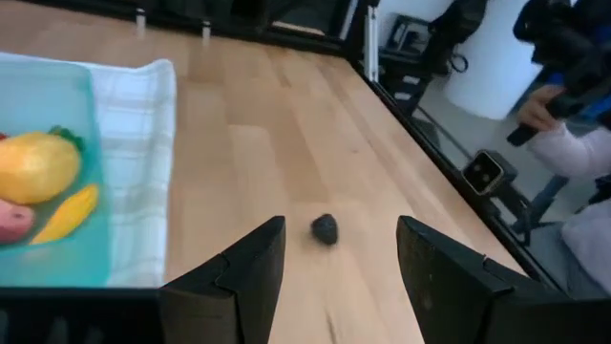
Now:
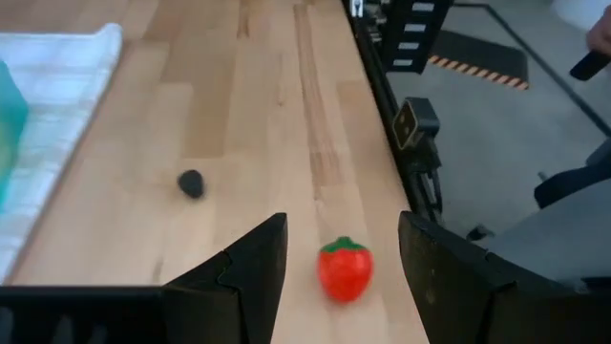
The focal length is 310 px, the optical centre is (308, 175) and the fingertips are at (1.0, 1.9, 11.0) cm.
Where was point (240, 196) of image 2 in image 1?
[370, 242]
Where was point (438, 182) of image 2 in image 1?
[526, 221]
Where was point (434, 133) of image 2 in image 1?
[512, 179]
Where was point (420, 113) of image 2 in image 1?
[501, 162]
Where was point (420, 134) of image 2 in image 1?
[502, 180]
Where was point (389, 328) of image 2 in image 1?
out of view
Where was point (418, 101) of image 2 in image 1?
[492, 153]
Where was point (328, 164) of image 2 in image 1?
[426, 210]
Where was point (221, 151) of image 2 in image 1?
[328, 196]
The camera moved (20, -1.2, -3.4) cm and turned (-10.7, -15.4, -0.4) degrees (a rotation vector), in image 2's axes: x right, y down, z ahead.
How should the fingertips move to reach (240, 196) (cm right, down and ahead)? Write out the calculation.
Match in image 1: (370, 242)
Lens distortion: small
Without the rotation = (370, 242) rotated by (10.7, 15.4, 0.4) degrees = (461, 187)
Disparity in x = 461 - 240 = 221 px
Pixels from centre = 461 - 308 = 153 px
Depth = (focal length * move right - pixels from centre * move ahead) / disparity = (310 * 20 - 153 * (-3.4)) / 221 = (6200 - (-520.2)) / 221 = 6720.2 / 221 = 30.4 cm
Right of the camera = (x - centre x) * depth / focal length = (240 - 308) * 30.4 / 310 = -6.7 cm
Down from the camera = (y - centre y) * depth / focal length = (196 - 175) * 30.4 / 310 = 2.1 cm
From the fingertips = (right, down, depth) - fingertips = (-6.7, 2.1, 30.4) - (1.0, 1.9, 11.0) = (-7.7, 0.2, 19.4) cm
Between the fingers? no
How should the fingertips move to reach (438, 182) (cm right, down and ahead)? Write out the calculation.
Match in image 1: (526, 221)
Lens distortion: small
Without the rotation = (526, 221) rotated by (10.7, 15.4, 0.4) degrees = (679, 169)
Disparity in x = 679 - 438 = 241 px
Pixels from centre = 679 - 308 = 371 px
Depth = (focal length * move right - pixels from centre * move ahead) / disparity = (310 * 20 - 371 * (-3.4)) / 241 = (6200 - (-1261.4)) / 241 = 7461.4 / 241 = 31.0 cm
Right of the camera = (x - centre x) * depth / focal length = (438 - 308) * 31.0 / 310 = 13.0 cm
Down from the camera = (y - centre y) * depth / focal length = (182 - 175) * 31.0 / 310 = 0.7 cm
From the fingertips = (right, down, depth) - fingertips = (13.0, 0.7, 31.0) - (1.0, 1.9, 11.0) = (12.0, -1.2, 20.0) cm
Between the fingers? no
